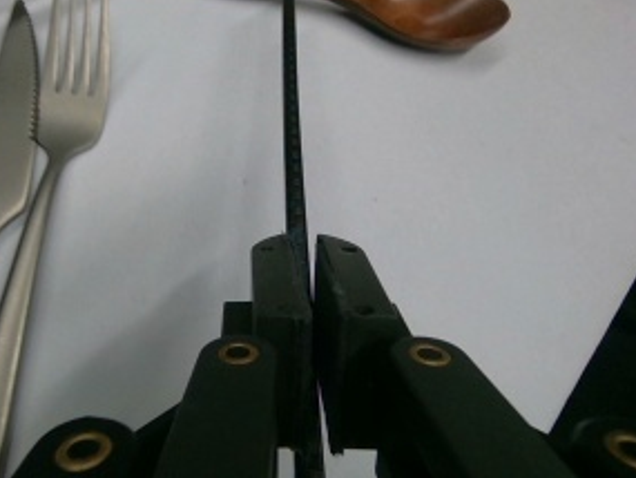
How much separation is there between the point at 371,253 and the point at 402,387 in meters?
0.11

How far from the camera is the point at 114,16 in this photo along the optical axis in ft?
0.66

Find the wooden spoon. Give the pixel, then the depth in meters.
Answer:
[411, 5], 0.231 meters

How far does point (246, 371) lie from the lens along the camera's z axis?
0.217 ft

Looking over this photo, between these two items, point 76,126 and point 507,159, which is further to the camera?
point 507,159

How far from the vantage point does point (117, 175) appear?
6.54 inches

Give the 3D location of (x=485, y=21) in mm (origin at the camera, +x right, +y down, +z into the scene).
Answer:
(76, -100, 234)

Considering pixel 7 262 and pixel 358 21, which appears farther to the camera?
pixel 358 21

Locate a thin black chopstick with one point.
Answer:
(288, 112)

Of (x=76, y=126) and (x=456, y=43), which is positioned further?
(x=456, y=43)

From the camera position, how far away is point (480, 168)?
0.693 feet

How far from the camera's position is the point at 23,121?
159 millimetres

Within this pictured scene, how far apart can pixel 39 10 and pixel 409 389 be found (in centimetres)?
21.5

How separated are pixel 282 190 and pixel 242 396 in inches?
4.97

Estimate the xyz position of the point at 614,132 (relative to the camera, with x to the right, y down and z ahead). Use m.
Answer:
(0.137, -0.049, 0.243)

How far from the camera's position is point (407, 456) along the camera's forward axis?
0.07m

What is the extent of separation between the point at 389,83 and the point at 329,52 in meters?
0.03

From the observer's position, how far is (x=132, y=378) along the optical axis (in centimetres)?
13.7

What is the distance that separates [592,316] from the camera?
19.1 centimetres
